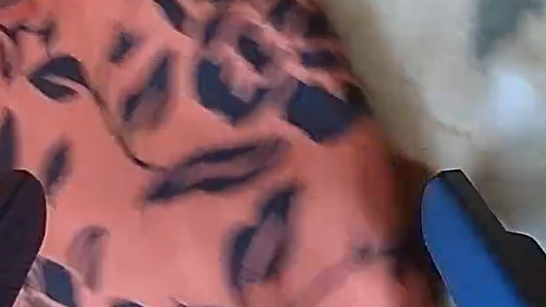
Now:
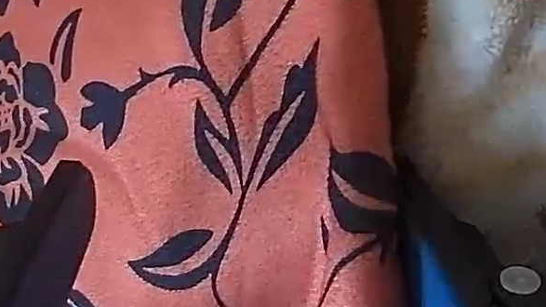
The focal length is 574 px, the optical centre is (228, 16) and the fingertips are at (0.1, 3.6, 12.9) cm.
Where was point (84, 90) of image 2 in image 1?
[113, 304]
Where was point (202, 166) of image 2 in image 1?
out of view
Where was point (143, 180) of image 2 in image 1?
out of view
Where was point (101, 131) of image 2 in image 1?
out of view
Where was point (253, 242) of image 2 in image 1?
out of view
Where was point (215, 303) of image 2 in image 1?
out of view
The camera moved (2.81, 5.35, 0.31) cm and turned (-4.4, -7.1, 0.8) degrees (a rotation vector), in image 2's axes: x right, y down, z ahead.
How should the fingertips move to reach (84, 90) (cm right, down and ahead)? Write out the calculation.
In image 1: (113, 304)
Lens distortion: too large to triangulate
Depth ≈ 16.2 cm
Right of the camera ≈ -4.2 cm
Down from the camera ≈ 2.2 cm
From the fingertips = (right, down, depth) - fingertips = (-4.2, 2.2, 16.2) - (0.1, 3.6, 12.9) = (-4.3, -1.4, 3.3) cm
Is that point where the fingertips would close? no
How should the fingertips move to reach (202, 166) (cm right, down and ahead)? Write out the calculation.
In image 1: out of view, so can't triangulate
Depth ≈ 13.2 cm
Right of the camera = (x - centre x) · depth / focal length = (202 - 228) · 13.2 / 574 = -0.6 cm
Down from the camera = (y - centre y) · depth / focal length = (166 - 16) · 13.2 / 574 = 3.4 cm
From the fingertips = (right, down, depth) - fingertips = (-0.6, 3.4, 13.2) - (0.1, 3.6, 12.9) = (-0.7, -0.2, 0.3) cm
Is that point where the fingertips would close? yes
